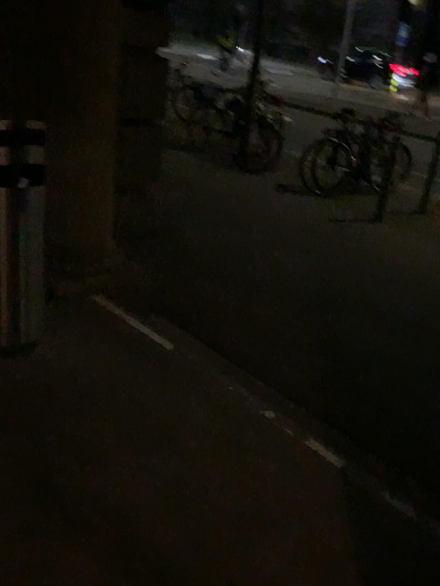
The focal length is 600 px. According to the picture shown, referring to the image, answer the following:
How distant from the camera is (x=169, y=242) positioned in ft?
16.4

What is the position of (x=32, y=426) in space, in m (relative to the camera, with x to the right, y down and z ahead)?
(-0.72, 0.51, 2.34)

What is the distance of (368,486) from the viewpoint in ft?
7.42

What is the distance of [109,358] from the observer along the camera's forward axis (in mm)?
2904

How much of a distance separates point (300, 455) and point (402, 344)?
1738mm

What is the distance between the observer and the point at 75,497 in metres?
2.03

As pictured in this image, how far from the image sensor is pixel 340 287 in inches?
183

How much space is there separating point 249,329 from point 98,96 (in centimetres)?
162

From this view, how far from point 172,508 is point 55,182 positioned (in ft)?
6.77

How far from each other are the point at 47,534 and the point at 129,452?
0.47m

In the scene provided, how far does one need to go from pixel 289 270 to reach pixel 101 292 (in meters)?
1.80

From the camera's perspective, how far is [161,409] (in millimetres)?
2559

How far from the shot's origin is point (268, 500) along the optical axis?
2.13m

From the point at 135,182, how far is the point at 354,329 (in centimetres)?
215

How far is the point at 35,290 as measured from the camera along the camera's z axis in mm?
2698

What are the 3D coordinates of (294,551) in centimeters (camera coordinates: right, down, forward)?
(24, 83, 193)

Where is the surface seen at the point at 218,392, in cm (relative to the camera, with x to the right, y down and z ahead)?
(-1, 45, 274)

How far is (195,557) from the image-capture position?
185 centimetres
